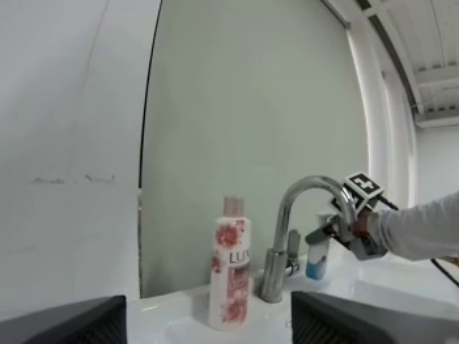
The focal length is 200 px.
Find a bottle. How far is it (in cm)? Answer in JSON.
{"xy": [233, 236], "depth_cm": 27.4}
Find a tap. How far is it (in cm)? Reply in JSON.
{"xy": [276, 257], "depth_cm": 36.6}
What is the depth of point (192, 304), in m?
0.315
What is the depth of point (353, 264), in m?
0.577
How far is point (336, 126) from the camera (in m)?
0.939
